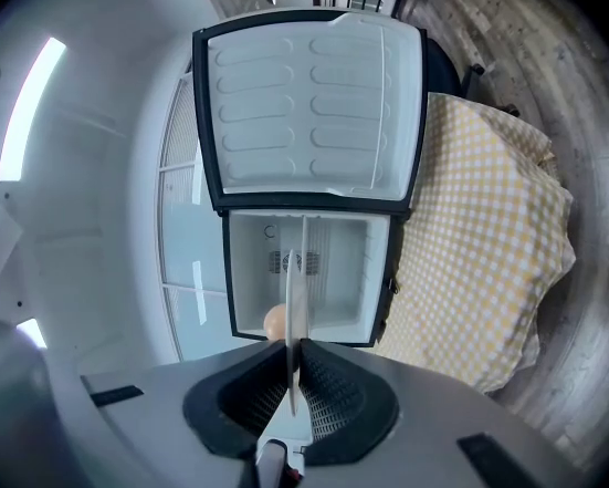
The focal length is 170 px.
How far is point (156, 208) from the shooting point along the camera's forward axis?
1218 millimetres

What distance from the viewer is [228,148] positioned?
0.310 m

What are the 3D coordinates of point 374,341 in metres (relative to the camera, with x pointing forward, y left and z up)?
(0.453, -0.221, -0.298)

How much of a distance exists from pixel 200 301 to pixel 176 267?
392 millimetres

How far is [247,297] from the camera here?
52.3cm

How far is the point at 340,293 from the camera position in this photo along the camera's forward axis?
648mm

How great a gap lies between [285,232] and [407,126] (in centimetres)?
49.1

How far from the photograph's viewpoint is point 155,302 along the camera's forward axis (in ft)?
4.354

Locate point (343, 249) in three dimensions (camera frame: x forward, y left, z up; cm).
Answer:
(62.6, -14.6, -2.0)

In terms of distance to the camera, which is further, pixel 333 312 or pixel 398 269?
pixel 333 312

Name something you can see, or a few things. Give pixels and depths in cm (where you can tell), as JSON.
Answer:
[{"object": "plate", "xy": [294, 297]}, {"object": "egg", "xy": [274, 321], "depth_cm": 13.8}]

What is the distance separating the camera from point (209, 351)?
133.5cm

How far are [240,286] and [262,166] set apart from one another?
0.348 metres

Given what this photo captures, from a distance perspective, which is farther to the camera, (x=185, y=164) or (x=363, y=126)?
(x=185, y=164)

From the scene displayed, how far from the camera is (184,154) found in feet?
3.916

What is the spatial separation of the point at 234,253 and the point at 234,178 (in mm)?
210

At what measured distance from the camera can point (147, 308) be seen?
4.413ft

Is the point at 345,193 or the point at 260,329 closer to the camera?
the point at 345,193
